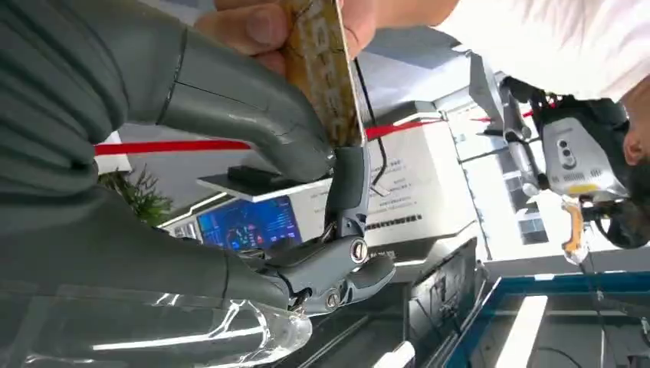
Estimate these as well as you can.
**Question:** Between pixel column 494, row 320 and pixel column 618, row 181, which is further from where the shot was taken?
**Answer:** pixel column 494, row 320

**Question:** Order pixel column 412, row 192 and pixel column 458, row 330 by distance to the camera: which is closest?
**Answer:** pixel column 458, row 330

**Question:** Camera distance of pixel column 398, row 228, in m?
**Answer:** 5.12

**Question:** Estimate the distance that separates pixel column 436, row 307 and pixel column 458, row 330. Give it in m.
**Answer:** 0.65

**Question:** Could you estimate how far pixel column 426, row 259 is from the camera, in m?
**Answer:** 4.76

**Question:** Pixel column 494, row 320 is how far from pixel column 618, row 181, in m?
**Answer:** 2.29

**Question:** From the camera, how far is pixel column 436, row 307, in m?
**Answer:** 2.75

